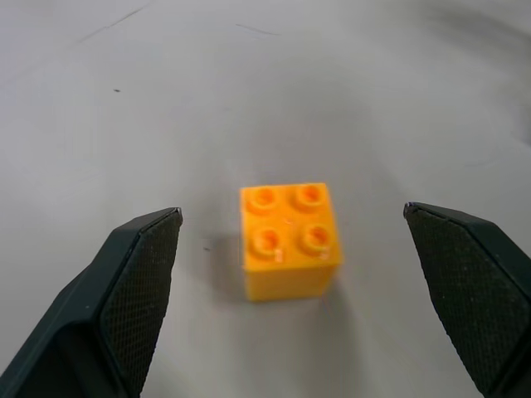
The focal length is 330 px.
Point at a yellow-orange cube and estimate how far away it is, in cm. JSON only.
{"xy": [292, 257], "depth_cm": 10.7}
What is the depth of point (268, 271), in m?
0.106
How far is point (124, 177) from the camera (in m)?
0.159
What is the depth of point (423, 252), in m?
0.091
